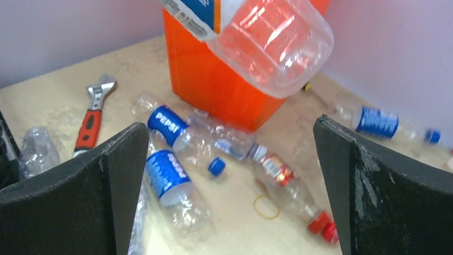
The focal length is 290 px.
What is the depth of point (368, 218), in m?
0.085
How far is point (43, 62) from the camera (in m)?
0.653
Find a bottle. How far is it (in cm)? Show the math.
Location: (185, 139)
Edges: (168, 145), (186, 124)
Span in pixels = sqrt((186 - 168)**2 + (145 - 124)**2) = 28 px
True span ~ 4.9 cm
Distance from the camera = focal length * true span / span in pixels = 290 * 4.9 / 28 = 50.8 cm
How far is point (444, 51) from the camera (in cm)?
55.2
